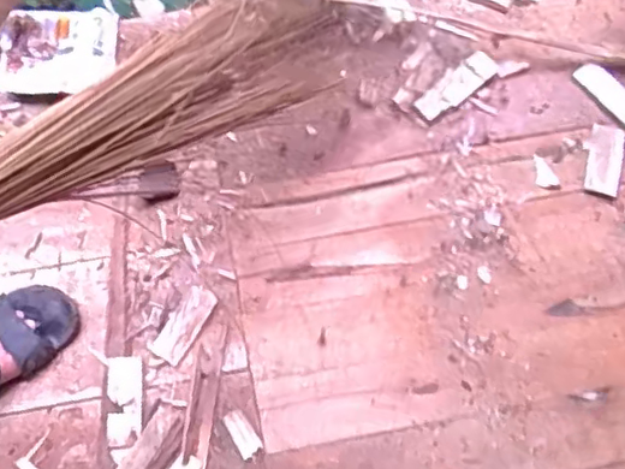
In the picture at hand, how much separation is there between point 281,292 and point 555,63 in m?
0.538

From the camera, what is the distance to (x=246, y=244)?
38.59 inches

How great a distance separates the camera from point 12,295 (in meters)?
0.939

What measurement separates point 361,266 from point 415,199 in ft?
0.410

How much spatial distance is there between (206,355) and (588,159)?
600 millimetres

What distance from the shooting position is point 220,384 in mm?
924

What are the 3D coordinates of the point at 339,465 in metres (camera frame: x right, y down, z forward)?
(0.033, 0.284, 0.901)

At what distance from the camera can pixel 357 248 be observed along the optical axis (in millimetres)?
991

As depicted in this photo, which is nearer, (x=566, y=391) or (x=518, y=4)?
(x=566, y=391)

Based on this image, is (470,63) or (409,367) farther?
(470,63)

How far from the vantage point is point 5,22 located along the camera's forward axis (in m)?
1.041

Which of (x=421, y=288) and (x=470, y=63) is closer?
(x=421, y=288)

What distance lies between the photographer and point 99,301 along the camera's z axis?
3.111 feet

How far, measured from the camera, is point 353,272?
0.982 meters

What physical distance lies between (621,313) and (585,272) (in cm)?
7.0

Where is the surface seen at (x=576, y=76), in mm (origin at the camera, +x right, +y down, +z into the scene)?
(389, -233, 1090)

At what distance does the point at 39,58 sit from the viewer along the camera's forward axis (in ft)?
3.367

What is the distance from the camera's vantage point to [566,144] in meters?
1.062

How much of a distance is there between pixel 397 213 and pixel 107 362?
1.409ft

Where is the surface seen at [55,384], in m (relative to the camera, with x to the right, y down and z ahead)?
(-0.321, 0.187, 0.913)

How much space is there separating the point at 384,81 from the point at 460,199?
0.204 metres
